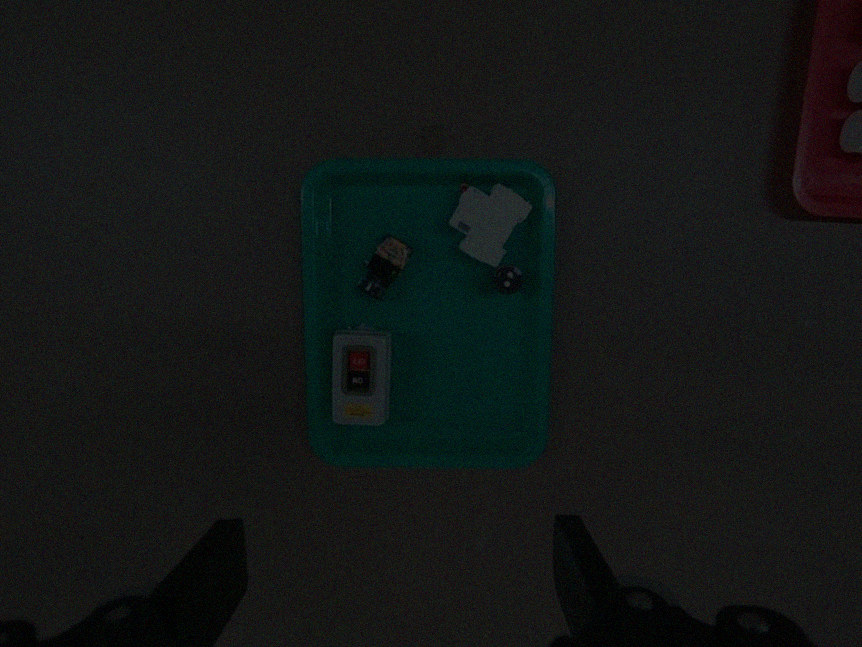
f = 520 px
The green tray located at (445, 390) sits 17 inches from the gripper's fingertips.
